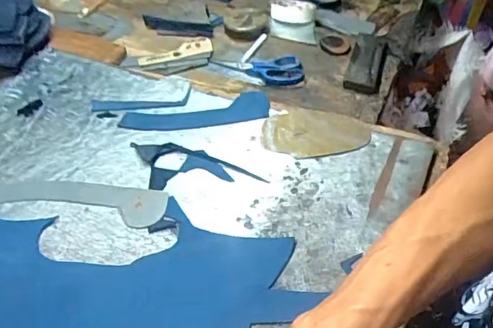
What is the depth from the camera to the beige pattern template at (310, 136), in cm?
62.7
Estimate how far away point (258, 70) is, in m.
0.747
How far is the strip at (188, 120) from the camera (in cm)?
65.1
